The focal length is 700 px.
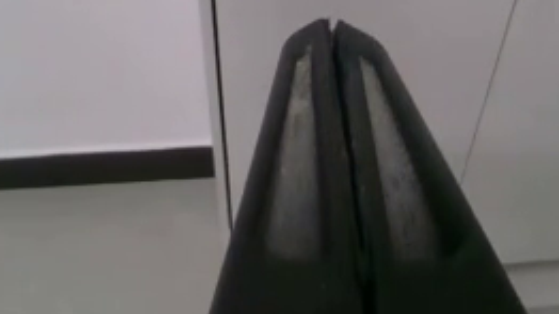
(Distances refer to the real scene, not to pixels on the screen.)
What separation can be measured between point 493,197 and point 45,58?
22.14 inches

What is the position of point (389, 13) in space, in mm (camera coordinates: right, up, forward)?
(83, 109, 522)

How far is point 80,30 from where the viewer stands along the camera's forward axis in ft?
2.761

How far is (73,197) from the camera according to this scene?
105.0cm

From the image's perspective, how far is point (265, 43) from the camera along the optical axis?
1.720 ft

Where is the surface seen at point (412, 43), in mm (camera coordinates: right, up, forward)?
(105, 90, 551)

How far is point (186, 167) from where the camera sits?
3.475 ft

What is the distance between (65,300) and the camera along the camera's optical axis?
965mm

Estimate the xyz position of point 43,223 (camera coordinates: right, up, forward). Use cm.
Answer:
(-34.3, -9.4, 102.6)

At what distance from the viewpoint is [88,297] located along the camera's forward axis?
965mm

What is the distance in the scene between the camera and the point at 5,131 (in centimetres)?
97.3

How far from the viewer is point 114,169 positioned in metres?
1.046

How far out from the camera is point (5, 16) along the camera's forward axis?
813 millimetres

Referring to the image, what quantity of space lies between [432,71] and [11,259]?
685 millimetres

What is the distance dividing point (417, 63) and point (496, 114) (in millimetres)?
114
